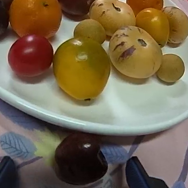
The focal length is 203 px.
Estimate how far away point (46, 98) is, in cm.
13.8
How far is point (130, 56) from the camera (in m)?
0.14
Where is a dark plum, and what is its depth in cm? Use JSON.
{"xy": [81, 158], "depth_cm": 10.6}
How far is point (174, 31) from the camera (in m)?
0.18
